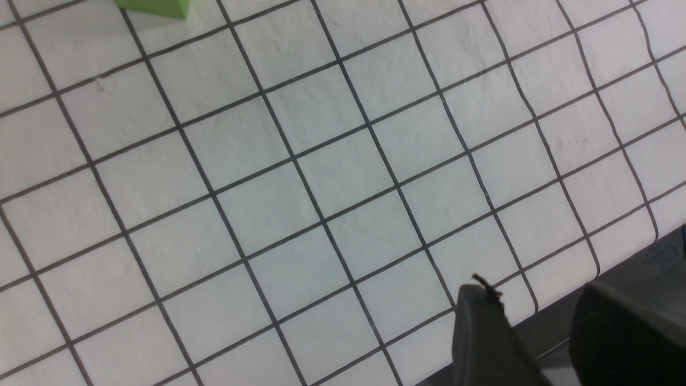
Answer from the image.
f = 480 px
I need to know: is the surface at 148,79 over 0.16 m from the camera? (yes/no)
Yes.
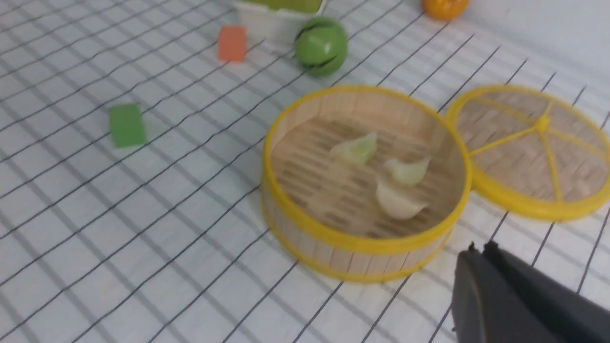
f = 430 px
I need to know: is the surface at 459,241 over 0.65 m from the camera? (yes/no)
No.
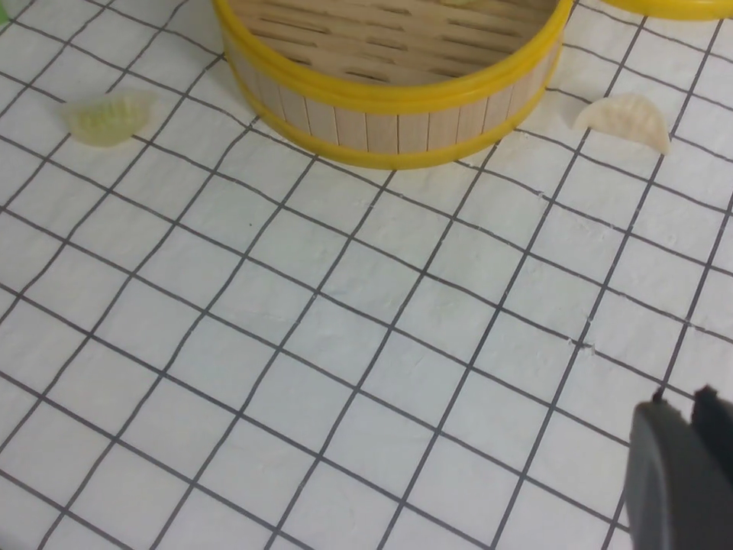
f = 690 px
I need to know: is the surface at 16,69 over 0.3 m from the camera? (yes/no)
Yes.
